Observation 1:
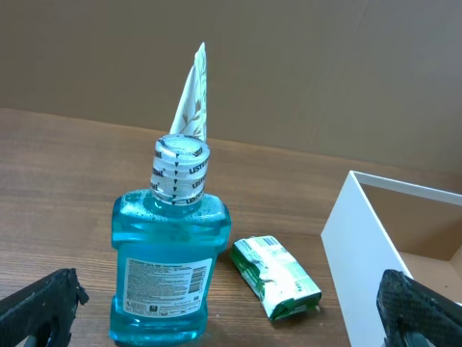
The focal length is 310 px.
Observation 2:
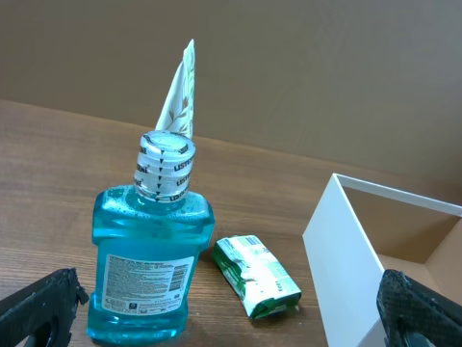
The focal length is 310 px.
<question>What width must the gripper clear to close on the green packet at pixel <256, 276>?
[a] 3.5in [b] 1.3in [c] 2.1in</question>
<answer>c</answer>
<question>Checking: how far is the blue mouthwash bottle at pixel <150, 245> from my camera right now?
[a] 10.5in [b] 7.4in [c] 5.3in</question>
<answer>b</answer>
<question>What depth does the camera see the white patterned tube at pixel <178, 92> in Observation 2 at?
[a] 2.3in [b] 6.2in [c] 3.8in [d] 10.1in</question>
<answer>d</answer>
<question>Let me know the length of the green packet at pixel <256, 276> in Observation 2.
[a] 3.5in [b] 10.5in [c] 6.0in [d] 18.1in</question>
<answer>a</answer>
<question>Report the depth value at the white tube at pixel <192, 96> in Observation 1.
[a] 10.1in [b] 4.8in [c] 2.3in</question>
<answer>a</answer>
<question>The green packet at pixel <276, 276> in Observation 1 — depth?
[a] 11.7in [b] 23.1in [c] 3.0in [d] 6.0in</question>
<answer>a</answer>
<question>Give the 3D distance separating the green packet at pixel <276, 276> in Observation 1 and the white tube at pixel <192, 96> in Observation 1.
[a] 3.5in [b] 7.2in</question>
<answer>b</answer>
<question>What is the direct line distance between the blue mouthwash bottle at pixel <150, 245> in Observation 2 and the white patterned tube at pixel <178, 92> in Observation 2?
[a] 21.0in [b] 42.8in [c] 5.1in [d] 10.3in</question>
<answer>c</answer>
